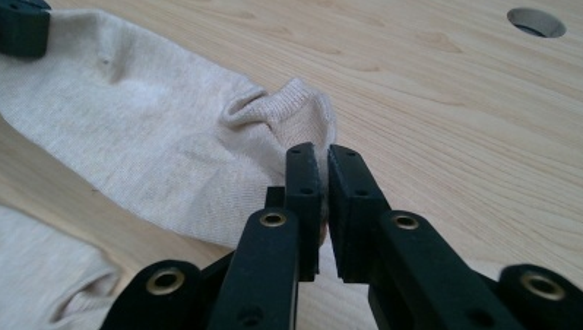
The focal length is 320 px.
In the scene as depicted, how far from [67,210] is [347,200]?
0.158m

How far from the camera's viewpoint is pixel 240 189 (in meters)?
0.101

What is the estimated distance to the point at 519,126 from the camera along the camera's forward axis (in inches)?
8.25

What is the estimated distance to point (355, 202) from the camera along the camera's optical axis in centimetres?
7.2

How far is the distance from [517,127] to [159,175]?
0.222 m

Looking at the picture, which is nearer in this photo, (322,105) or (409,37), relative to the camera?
(322,105)

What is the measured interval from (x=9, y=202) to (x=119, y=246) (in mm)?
67

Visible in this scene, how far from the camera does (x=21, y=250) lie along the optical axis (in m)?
0.152

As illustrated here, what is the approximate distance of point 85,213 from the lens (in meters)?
0.164

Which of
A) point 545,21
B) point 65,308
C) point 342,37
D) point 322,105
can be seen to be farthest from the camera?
point 545,21

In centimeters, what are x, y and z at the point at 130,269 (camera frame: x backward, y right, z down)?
(-14.9, -7.5, 4.9)

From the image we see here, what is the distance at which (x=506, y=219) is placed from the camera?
170 millimetres

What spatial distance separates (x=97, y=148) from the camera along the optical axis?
0.123 m

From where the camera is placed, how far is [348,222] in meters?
0.074

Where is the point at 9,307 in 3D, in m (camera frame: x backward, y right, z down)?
(-0.137, -0.120, 0.061)

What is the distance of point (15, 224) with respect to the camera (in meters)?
0.159

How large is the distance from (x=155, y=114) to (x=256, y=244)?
0.093m

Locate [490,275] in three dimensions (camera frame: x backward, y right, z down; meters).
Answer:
(-0.152, 0.096, 0.053)

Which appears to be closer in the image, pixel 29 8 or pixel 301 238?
pixel 301 238

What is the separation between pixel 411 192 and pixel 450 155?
1.59 inches

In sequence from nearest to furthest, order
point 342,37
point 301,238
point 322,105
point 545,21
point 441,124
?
point 301,238 → point 322,105 → point 441,124 → point 342,37 → point 545,21

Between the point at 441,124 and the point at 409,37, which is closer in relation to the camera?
the point at 441,124

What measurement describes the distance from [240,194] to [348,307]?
8.0cm
